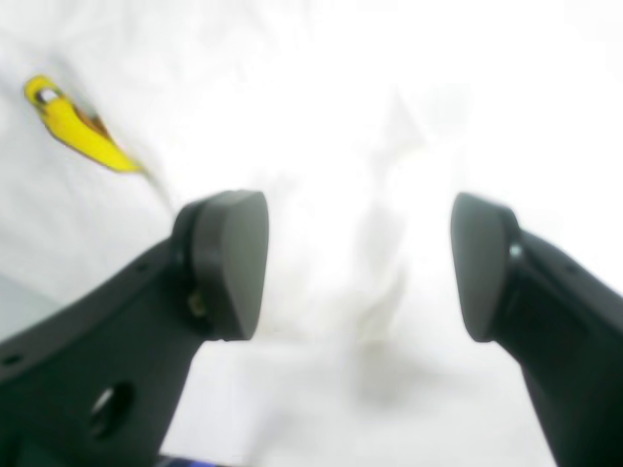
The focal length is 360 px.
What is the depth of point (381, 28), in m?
0.184
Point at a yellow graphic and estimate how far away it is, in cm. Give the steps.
Pixel: (74, 127)
Edges: (68, 146), (93, 115)
Size in pixels = sqrt((93 - 68)^2 + (146 - 115)^2) = 40 px
Real size ≈ 2.2 cm
Distance = focal length * real size / size in pixels = 360 * 2.2 / 40 = 19.8 cm
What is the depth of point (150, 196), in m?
0.194
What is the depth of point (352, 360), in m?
0.195
